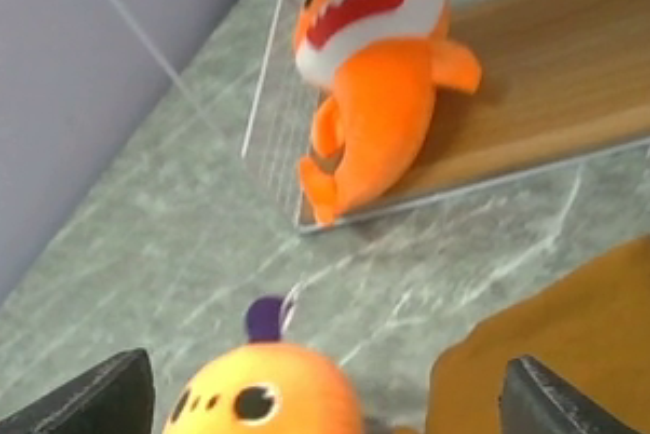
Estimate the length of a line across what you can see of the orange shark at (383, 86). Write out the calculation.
Actual size ≈ 11.0 cm
Edge pixels: (321, 89), (477, 83)
Size in pixels = √((477 - 321)² + (89 - 83)²) = 156 px
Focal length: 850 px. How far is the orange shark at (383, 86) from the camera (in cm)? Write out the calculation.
Depth = focal length · actual size / size in pixels = 850 · 11.0 / 156 = 59.9 cm
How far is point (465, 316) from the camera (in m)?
0.518
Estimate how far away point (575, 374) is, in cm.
37.8
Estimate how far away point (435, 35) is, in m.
0.589
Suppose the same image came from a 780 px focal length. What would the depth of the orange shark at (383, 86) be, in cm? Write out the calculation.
Depth = focal length · actual size / size in pixels = 780 · 11.0 / 156 = 55.0 cm
